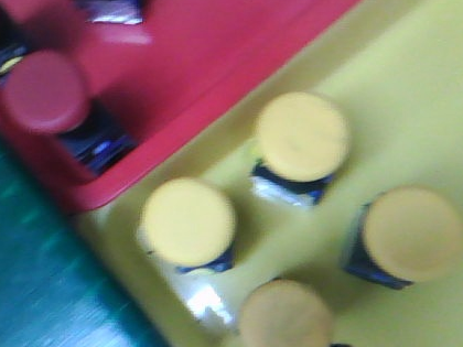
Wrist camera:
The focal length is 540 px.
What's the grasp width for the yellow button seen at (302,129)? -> 3.7 centimetres
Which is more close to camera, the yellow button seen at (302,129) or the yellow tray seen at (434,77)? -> the yellow button
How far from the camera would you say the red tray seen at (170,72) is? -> 31.2 centimetres
